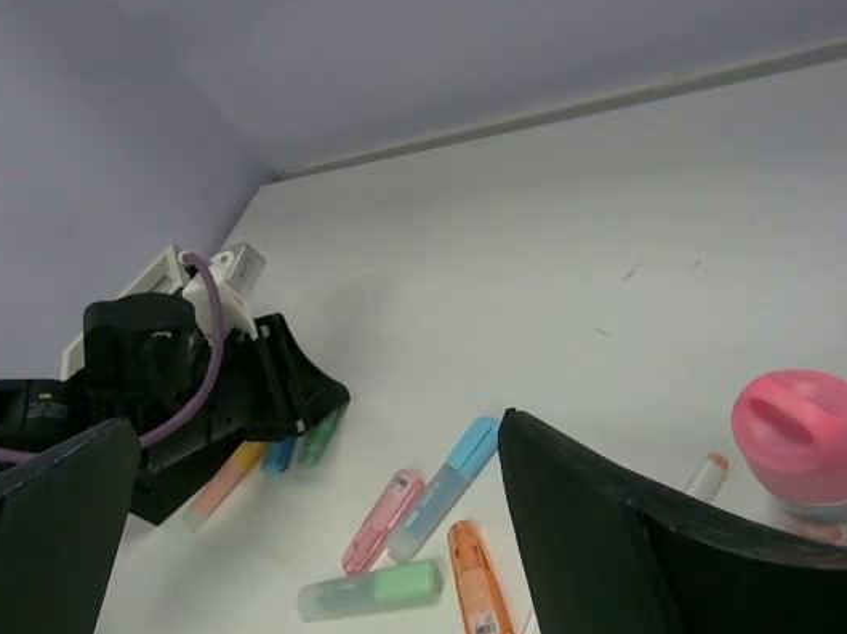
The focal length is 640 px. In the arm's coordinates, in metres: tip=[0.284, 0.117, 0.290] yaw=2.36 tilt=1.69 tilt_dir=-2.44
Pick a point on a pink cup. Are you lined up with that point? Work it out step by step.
Pink cup: at (793, 439)
Spot straight below the gripper: below the image
Gap right in the image ≈ 0.097 m
Gap up in the image ≈ 0.041 m
Image right, in the arm's axes = (cos(yaw), sin(yaw)) = (cos(2.36), sin(2.36)) = (-0.710, 0.704)
Image up, in the arm's axes = (-sin(yaw), cos(yaw)) = (-0.704, -0.710)
Move = gap right * image right + gap up * image up = 0.097 * (-0.710, 0.704) + 0.041 * (-0.704, -0.710) = (-0.098, 0.039) m
Target = tip + move = (0.284, 0.117) + (-0.098, 0.039) = (0.186, 0.156) m
Distance to move = sqrt((-0.098)^2 + 0.039^2) = 0.105 m
Lined up (within 0.02 m)? 0.105 >= 0.02, so no
